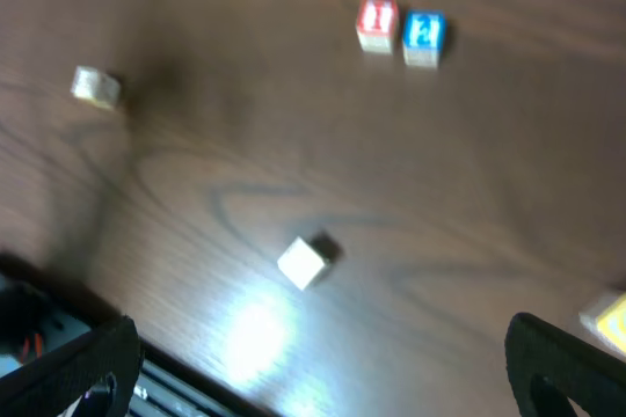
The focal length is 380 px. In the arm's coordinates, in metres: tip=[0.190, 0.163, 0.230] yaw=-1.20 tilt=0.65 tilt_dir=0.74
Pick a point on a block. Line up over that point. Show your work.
Block: pixel (619, 320)
Spot straight below the gripper: (391, 293)
Offset right in the image ≈ 0.155 m
Offset up in the image ≈ -0.013 m
Image right, in the arm's axes = (cos(yaw), sin(yaw)) = (cos(-1.20), sin(-1.20)) = (0.362, -0.932)
Image up, in the arm's axes = (-sin(yaw), cos(yaw)) = (0.932, 0.362)
Move = offset right · image right + offset up · image up = 0.155 · (0.362, -0.932) + (-0.013) · (0.932, 0.362) = (0.044, -0.149) m
Target = tip + move = (0.190, 0.163) + (0.044, -0.149) = (0.234, 0.014) m
Distance to move = √(0.044² + (-0.149)²) = 0.155 m
Lined up before moving (within 0.02 m)? 0.155 ≥ 0.02, so no
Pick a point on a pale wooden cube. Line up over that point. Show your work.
Pale wooden cube: pixel (96, 87)
Spot straight below the gripper: (391, 293)
Offset right in the image ≈ -0.302 m
Offset up in the image ≈ 0.210 m
Image right, in the arm's axes = (cos(yaw), sin(yaw)) = (cos(-1.20), sin(-1.20)) = (0.362, -0.932)
Image up, in the arm's axes = (-sin(yaw), cos(yaw)) = (0.932, 0.362)
Move = offset right · image right + offset up · image up = -0.302 · (0.362, -0.932) + 0.210 · (0.932, 0.362) = (0.086, 0.357) m
Target = tip + move = (0.190, 0.163) + (0.086, 0.357) = (0.276, 0.520) m
Distance to move = √(0.086² + 0.357²) = 0.367 m
Lined up before moving (within 0.02 m)? 0.367 ≥ 0.02, so no
